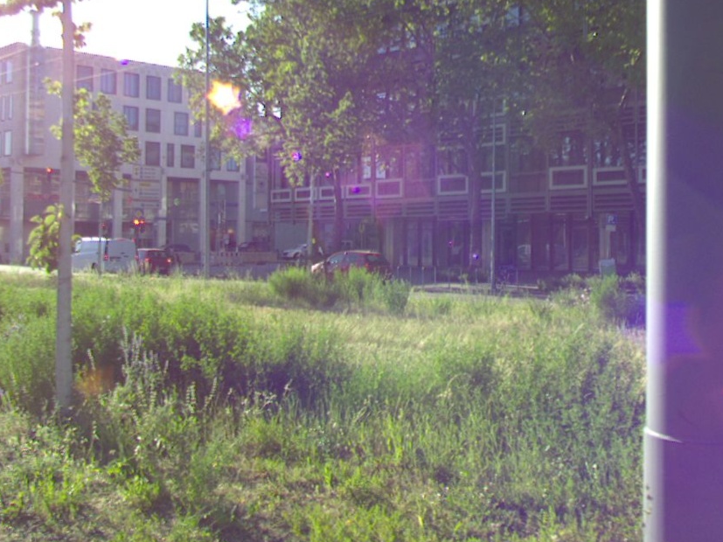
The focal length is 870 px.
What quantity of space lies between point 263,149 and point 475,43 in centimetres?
2049

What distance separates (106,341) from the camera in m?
7.61

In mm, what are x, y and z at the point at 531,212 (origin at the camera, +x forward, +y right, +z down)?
(44753, 8849, -2932)

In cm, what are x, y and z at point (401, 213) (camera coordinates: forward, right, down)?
(5108, 239, -328)

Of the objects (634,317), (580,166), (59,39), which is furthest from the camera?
(580,166)

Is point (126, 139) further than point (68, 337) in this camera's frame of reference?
Yes

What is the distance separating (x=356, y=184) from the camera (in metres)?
55.8

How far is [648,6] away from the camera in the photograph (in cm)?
293

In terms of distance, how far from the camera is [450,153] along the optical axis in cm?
4320

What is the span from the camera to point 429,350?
10.4 m

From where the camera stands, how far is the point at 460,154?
1996 inches

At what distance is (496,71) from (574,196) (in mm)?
10431

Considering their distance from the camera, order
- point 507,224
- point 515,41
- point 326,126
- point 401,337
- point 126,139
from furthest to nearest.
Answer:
point 507,224
point 515,41
point 126,139
point 326,126
point 401,337

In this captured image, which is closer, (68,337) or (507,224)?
(68,337)

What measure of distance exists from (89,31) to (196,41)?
4363 cm

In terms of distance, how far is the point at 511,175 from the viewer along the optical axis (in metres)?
48.1

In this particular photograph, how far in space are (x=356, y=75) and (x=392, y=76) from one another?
721cm

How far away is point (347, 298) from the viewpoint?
17.4m

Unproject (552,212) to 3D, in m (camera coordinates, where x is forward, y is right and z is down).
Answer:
(43.78, 9.74, -2.88)

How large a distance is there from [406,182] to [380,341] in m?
42.5

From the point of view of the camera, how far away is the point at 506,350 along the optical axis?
9855 millimetres

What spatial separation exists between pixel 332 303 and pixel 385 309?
132cm

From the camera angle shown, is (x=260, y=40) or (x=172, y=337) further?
(x=260, y=40)
